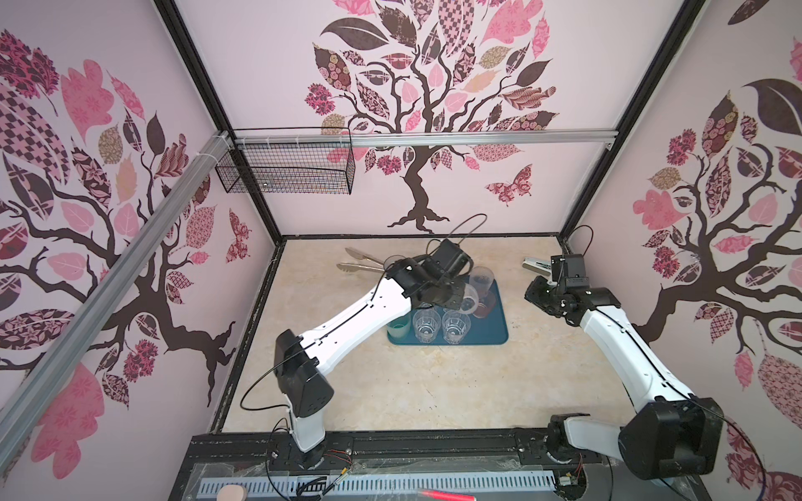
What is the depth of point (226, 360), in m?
0.933
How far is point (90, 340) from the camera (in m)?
0.503
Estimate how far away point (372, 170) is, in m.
1.056
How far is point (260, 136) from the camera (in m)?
0.926
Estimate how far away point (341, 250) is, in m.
1.193
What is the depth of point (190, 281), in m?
0.782
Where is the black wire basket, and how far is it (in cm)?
(267, 158), 95.2 cm
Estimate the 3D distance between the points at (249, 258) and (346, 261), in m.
0.333
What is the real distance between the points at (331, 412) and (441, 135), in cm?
87.9
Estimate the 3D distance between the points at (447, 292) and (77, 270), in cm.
65.7
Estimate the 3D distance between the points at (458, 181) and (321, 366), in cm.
85.5
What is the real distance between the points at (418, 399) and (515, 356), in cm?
32.0
